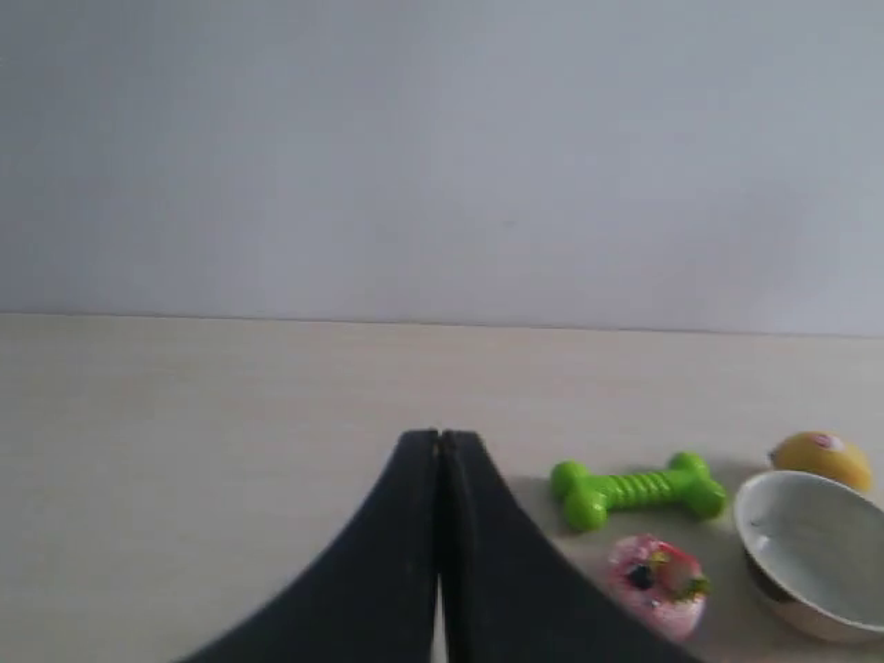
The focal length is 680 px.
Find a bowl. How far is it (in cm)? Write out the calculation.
Pixel: (817, 547)
Edge pixels: (808, 473), (808, 633)
Apparent span = 633 - 473 = 160 px
Actual span ~ 12.0 cm
Depth = focal length * actual span / apparent span = 680 * 12.0 / 160 = 51.0 cm
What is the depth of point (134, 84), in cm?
56.9
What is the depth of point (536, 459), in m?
0.583
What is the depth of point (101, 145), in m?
0.599
